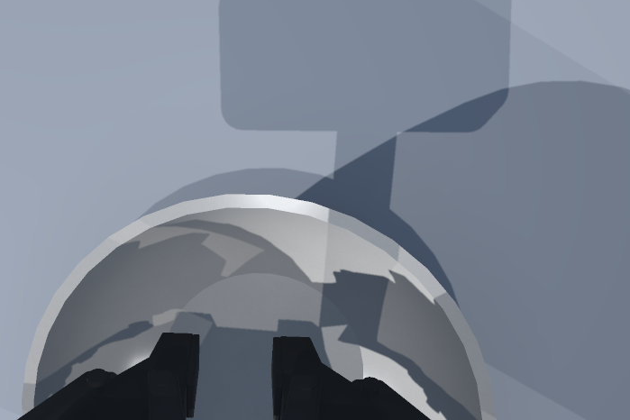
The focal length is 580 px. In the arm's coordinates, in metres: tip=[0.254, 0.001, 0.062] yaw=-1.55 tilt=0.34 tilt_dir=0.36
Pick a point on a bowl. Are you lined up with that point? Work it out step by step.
Bowl: at (256, 296)
Spot straight below the gripper: (241, 336)
Offset right in the picture ≈ 0.004 m
Offset up in the picture ≈ 0.012 m
Picture right, in the arm's axes = (cos(yaw), sin(yaw)) = (cos(-1.55), sin(-1.55)) = (0.021, -1.000)
Picture up, in the arm's axes = (-sin(yaw), cos(yaw)) = (1.000, 0.021)
Move = offset right × picture right + offset up × picture up = 0.004 × (0.021, -1.000) + 0.012 × (1.000, 0.021) = (0.012, -0.004) m
Goal = tip + move = (0.254, 0.001) + (0.012, -0.004) = (0.266, -0.003) m
Distance to move = √(0.012² + (-0.004)²) = 0.013 m
Lined up (within 0.02 m)? 0.013 < 0.02, so yes
